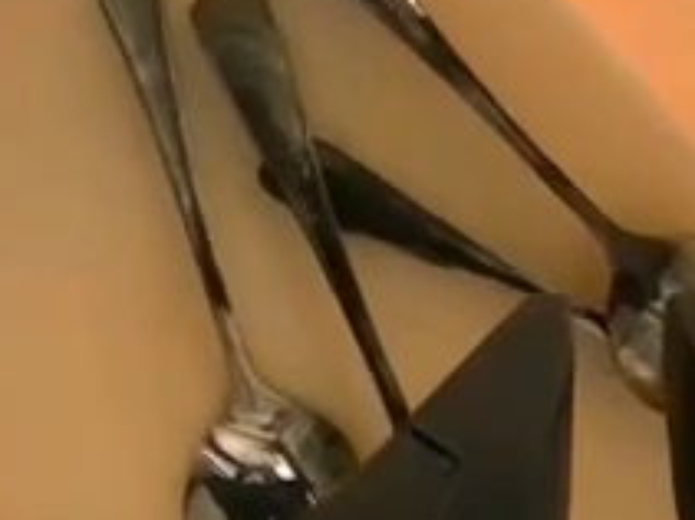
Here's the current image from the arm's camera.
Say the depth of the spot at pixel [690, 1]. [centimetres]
18.3

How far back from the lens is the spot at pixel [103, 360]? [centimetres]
23.4

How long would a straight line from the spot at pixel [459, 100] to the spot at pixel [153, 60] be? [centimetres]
6.4

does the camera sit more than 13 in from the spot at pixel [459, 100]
No.

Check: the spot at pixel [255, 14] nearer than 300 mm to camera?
Yes.

